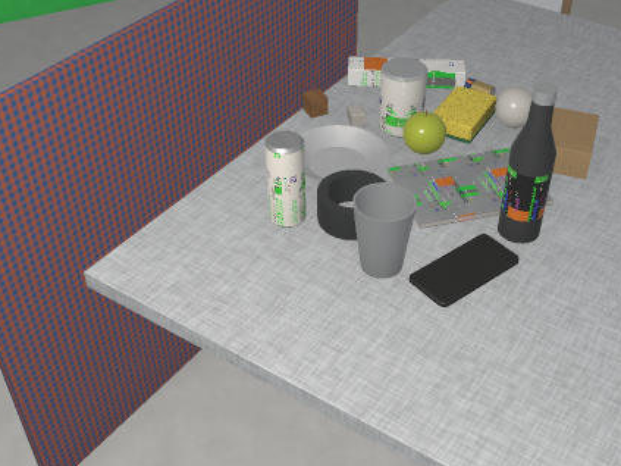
### how far is it the sponge at [466, 113] to the spot at pixel [350, 188]
A rough figure will do.
Approximately 27 cm.

### How far is the box at [573, 141] from me, looking through this camera? A rough figure will do.
Approximately 129 cm.

### Need depth of the spot at pixel [350, 188] from the camera. A rough figure will do.
Approximately 124 cm.

